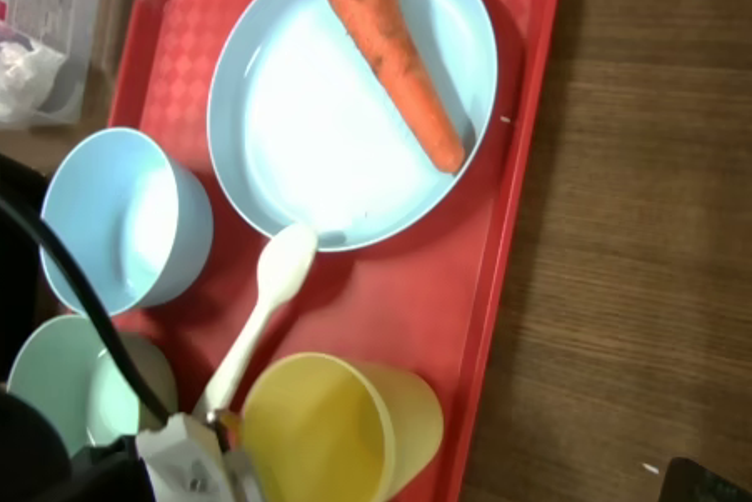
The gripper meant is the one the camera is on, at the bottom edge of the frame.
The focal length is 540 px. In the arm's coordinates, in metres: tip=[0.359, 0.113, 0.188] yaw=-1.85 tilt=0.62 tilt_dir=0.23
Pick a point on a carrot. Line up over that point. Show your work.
Carrot: at (384, 50)
Going straight down, the gripper lands at: (527, 390)
Error right in the picture ~ -0.068 m
Error up in the picture ~ 0.180 m
Picture right, in the arm's axes = (cos(yaw), sin(yaw)) = (cos(-1.85), sin(-1.85)) = (-0.276, -0.961)
Picture up, in the arm's axes = (-sin(yaw), cos(yaw)) = (0.961, -0.276)
Move = error right * picture right + error up * picture up = -0.068 * (-0.276, -0.961) + 0.180 * (0.961, -0.276) = (0.192, 0.016) m
Goal = tip + move = (0.359, 0.113) + (0.192, 0.016) = (0.551, 0.129) m
Distance to move = sqrt(0.192**2 + 0.016**2) = 0.193 m
Lined up before moving (within 0.02 m)? 0.193 >= 0.02, so no
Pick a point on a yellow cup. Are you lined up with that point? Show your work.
Yellow cup: at (340, 429)
Going straight down, the gripper lands at: (527, 390)
Error right in the picture ~ -0.085 m
Error up in the picture ~ -0.018 m
Picture right, in the arm's axes = (cos(yaw), sin(yaw)) = (cos(-1.85), sin(-1.85)) = (-0.276, -0.961)
Picture up, in the arm's axes = (-sin(yaw), cos(yaw)) = (0.961, -0.276)
Move = error right * picture right + error up * picture up = -0.085 * (-0.276, -0.961) + (-0.018) * (0.961, -0.276) = (0.006, 0.087) m
Goal = tip + move = (0.359, 0.113) + (0.006, 0.087) = (0.365, 0.200) m
Distance to move = sqrt(0.006**2 + 0.087**2) = 0.087 m
Lined up (within 0.02 m)? 0.087 >= 0.02, so no
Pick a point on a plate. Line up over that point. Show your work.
Plate: at (322, 165)
Going straight down, the gripper lands at: (527, 390)
Error right in the picture ~ -0.120 m
Error up in the picture ~ 0.132 m
Picture right, in the arm's axes = (cos(yaw), sin(yaw)) = (cos(-1.85), sin(-1.85)) = (-0.276, -0.961)
Picture up, in the arm's axes = (-sin(yaw), cos(yaw)) = (0.961, -0.276)
Move = error right * picture right + error up * picture up = -0.120 * (-0.276, -0.961) + 0.132 * (0.961, -0.276) = (0.160, 0.079) m
Goal = tip + move = (0.359, 0.113) + (0.160, 0.079) = (0.519, 0.192) m
Distance to move = sqrt(0.160**2 + 0.079**2) = 0.178 m
Lined up before moving (within 0.02 m)? 0.178 >= 0.02, so no
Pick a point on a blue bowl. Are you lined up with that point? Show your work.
Blue bowl: at (125, 209)
Going straight down, the gripper lands at: (527, 390)
Error right in the picture ~ -0.276 m
Error up in the picture ~ 0.117 m
Picture right, in the arm's axes = (cos(yaw), sin(yaw)) = (cos(-1.85), sin(-1.85)) = (-0.276, -0.961)
Picture up, in the arm's axes = (-sin(yaw), cos(yaw)) = (0.961, -0.276)
Move = error right * picture right + error up * picture up = -0.276 * (-0.276, -0.961) + 0.117 * (0.961, -0.276) = (0.189, 0.233) m
Goal = tip + move = (0.359, 0.113) + (0.189, 0.233) = (0.548, 0.346) m
Distance to move = sqrt(0.189**2 + 0.233**2) = 0.300 m
Lined up (within 0.02 m)? 0.300 >= 0.02, so no
